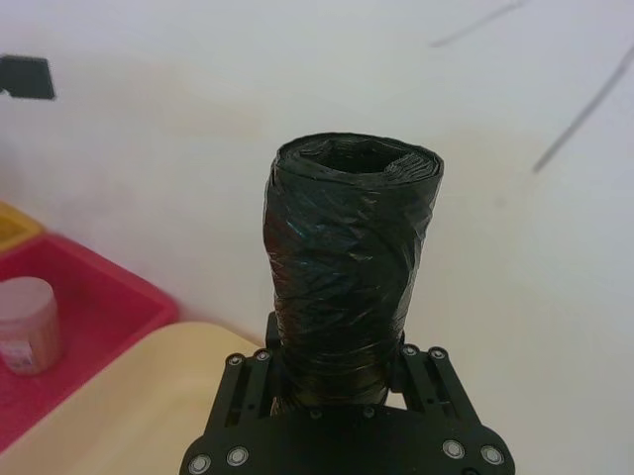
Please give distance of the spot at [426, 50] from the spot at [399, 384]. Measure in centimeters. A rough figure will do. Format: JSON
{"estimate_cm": 17}
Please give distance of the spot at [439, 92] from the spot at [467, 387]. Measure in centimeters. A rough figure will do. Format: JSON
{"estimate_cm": 22}
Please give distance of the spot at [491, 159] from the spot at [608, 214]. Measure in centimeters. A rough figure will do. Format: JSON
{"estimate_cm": 7}
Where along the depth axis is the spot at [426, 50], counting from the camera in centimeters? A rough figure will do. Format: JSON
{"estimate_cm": 21}
